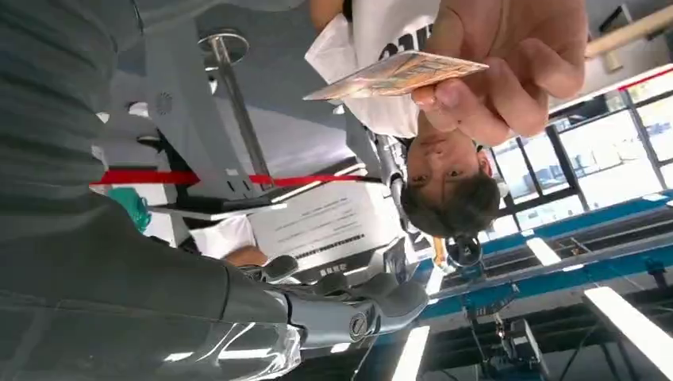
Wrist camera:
The spot at pixel (332, 208) appears at a camera distance of 7.52 meters.
The camera's distance to the spot at pixel (321, 205) comes out to 7.53 meters.
distance from the spot at pixel (417, 29) to the spot at pixel (332, 208) is roughly 6.77 meters
